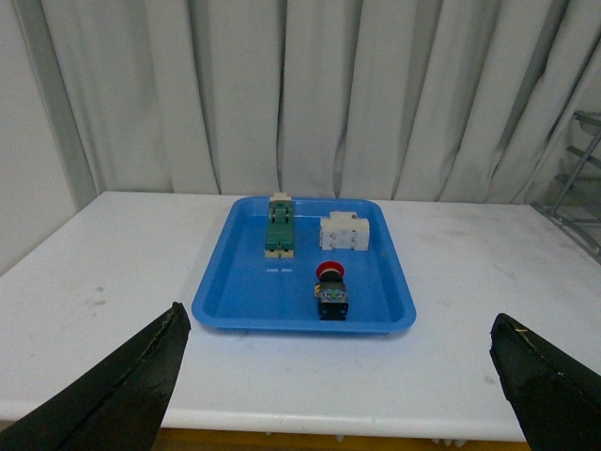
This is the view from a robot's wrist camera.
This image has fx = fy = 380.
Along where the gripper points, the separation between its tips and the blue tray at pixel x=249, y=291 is 12.7 in.
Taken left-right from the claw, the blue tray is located 3.0 in to the left.
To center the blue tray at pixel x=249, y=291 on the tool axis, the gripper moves 3.0 in to the left and 10.1 in down.
